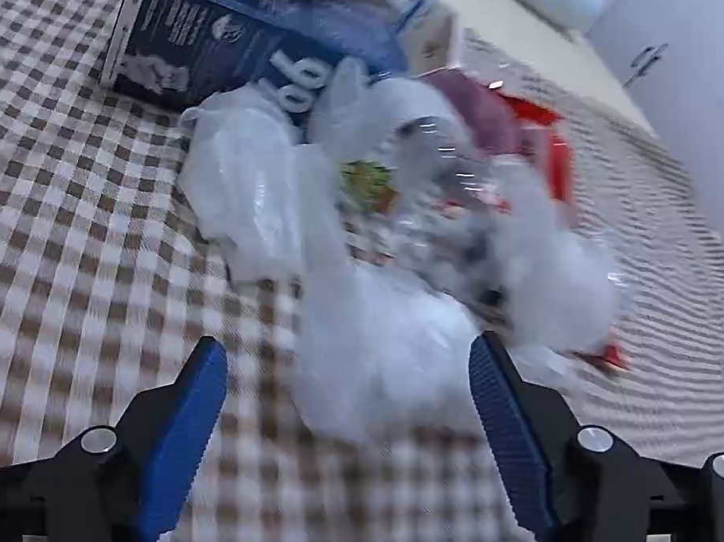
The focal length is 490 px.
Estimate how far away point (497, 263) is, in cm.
16.9
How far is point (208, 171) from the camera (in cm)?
16.5
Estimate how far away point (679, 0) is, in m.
1.538
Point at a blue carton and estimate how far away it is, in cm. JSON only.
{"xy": [204, 23], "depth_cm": 16.7}
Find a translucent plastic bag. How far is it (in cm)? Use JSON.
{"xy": [240, 184], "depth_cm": 16.4}
